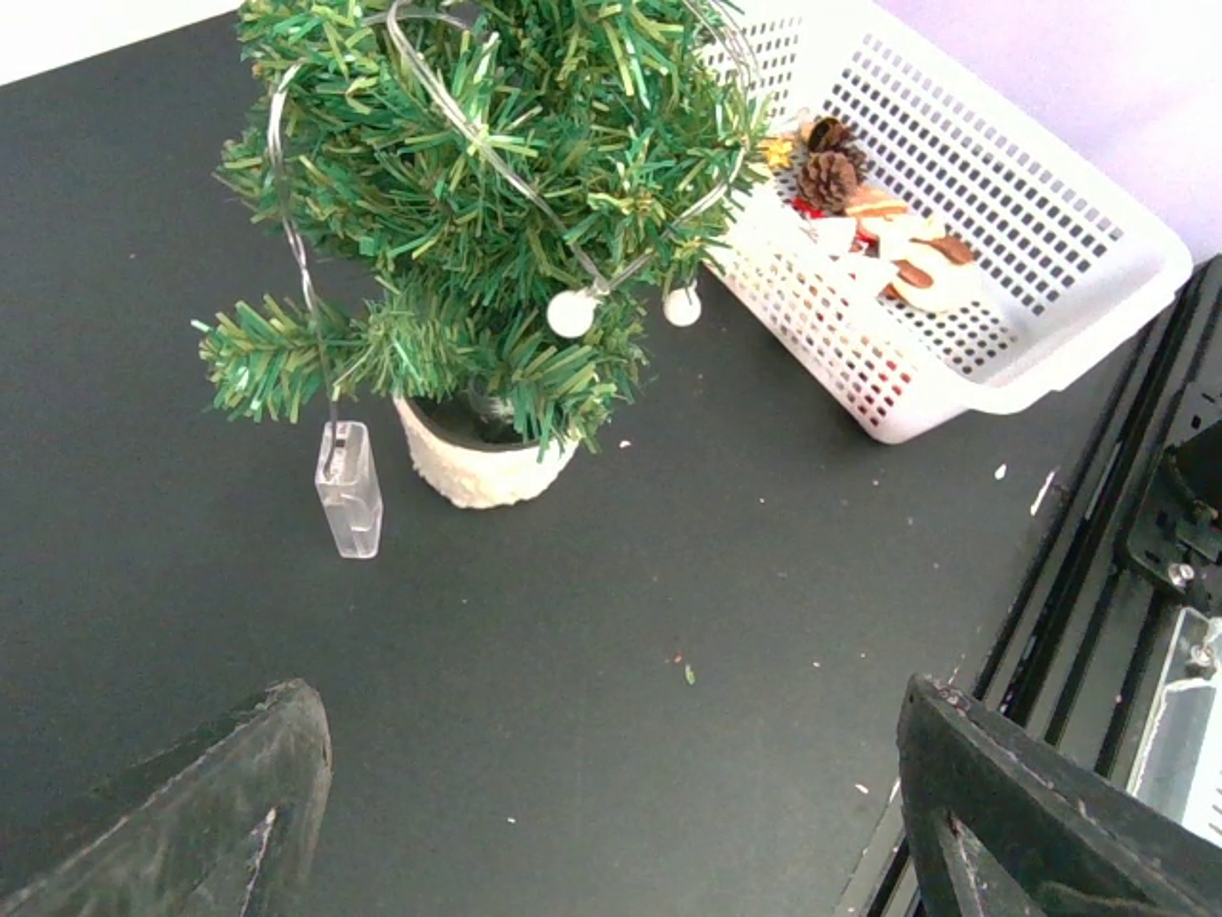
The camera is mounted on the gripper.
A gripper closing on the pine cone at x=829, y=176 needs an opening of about 4cm.
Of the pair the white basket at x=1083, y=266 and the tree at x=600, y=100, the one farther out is the white basket.
